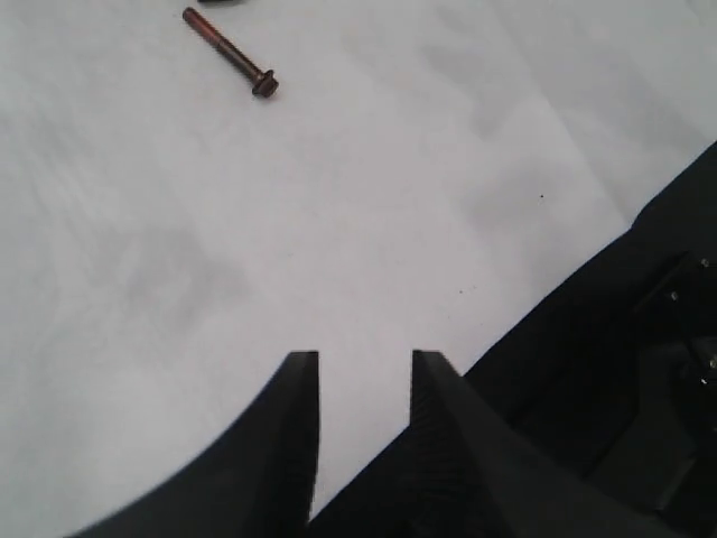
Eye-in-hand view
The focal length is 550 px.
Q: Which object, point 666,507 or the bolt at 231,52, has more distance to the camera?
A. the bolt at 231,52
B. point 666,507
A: B
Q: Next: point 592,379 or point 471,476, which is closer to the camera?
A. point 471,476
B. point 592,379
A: A
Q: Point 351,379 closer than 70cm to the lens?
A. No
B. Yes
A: B
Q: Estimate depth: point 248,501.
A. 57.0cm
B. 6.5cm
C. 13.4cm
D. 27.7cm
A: B
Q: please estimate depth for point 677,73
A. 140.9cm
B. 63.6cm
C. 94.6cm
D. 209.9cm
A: B
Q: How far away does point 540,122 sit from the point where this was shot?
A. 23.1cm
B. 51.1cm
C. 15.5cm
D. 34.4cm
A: B
